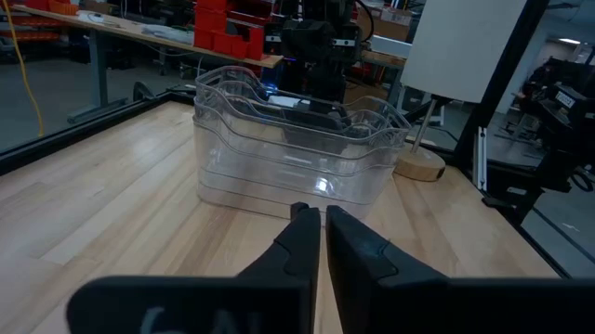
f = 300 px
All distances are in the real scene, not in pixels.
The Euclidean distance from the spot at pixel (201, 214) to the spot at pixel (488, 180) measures 676 millimeters.
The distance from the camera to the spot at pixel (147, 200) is 365 millimeters.
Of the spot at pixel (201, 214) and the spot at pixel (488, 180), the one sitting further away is the spot at pixel (488, 180).
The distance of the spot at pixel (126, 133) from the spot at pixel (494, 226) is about 647 millimeters.
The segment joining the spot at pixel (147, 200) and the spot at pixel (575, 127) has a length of 846 millimeters.
